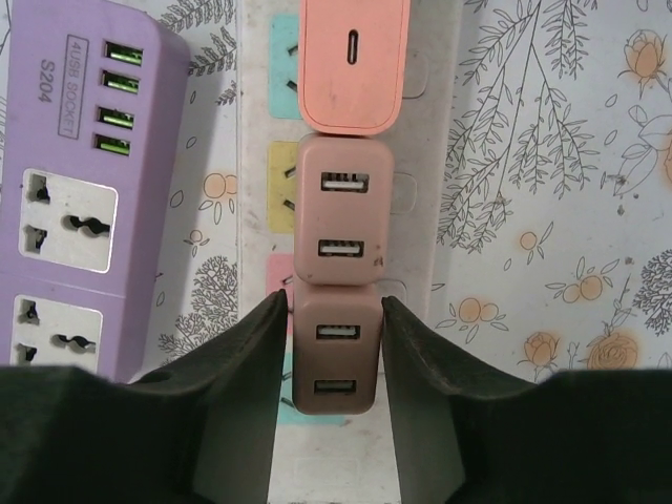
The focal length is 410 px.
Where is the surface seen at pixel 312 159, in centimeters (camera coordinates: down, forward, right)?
(-2.4, 10.7, -0.7)

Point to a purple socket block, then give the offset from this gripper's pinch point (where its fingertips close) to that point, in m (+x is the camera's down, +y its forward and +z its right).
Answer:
(74, 210), offset (-0.034, 0.002, -0.096)

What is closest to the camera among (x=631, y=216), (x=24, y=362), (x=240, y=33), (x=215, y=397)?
(x=215, y=397)

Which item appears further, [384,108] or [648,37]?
[648,37]

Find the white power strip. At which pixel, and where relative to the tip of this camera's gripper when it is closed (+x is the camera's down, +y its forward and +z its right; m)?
(433,138), offset (-0.060, 0.002, 0.037)

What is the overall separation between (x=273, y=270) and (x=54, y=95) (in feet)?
0.320

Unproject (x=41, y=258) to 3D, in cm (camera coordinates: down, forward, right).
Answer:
(0.3, 15.6, -11.3)

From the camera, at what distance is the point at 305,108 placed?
4.19 inches

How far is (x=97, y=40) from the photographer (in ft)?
0.452

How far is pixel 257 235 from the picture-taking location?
0.157 meters

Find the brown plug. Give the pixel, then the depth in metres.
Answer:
(336, 368), 0.122 metres

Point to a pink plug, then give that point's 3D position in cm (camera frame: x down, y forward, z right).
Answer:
(334,215), at (-0.9, 11.0, -0.1)

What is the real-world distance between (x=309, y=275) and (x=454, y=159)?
0.338 ft

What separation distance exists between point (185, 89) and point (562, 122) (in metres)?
0.163

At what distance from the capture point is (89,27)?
0.449ft

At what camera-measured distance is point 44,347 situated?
0.539ft

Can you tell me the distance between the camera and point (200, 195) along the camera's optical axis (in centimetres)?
18.2

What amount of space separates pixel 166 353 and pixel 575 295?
0.203 metres

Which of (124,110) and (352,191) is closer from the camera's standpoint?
(352,191)

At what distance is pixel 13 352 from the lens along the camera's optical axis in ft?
0.539

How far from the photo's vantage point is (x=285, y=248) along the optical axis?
158 mm
